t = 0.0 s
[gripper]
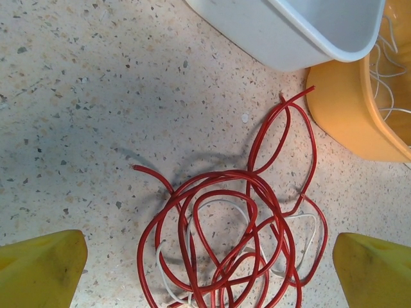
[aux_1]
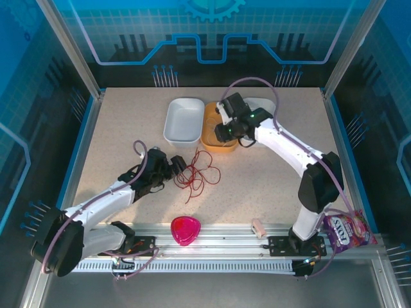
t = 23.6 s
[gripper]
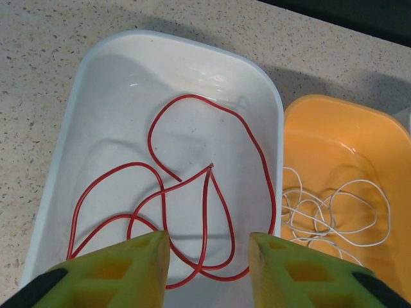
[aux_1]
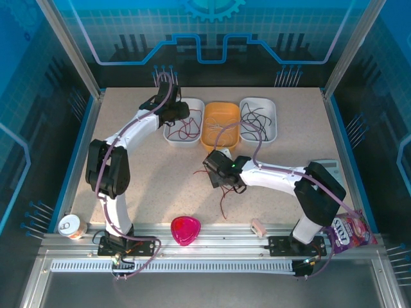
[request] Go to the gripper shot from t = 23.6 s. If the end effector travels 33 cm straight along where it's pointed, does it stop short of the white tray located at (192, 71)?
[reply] nope
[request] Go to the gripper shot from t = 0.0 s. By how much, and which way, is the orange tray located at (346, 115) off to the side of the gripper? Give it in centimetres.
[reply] 11.5 right
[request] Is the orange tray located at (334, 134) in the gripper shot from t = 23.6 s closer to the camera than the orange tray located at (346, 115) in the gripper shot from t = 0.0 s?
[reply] nope
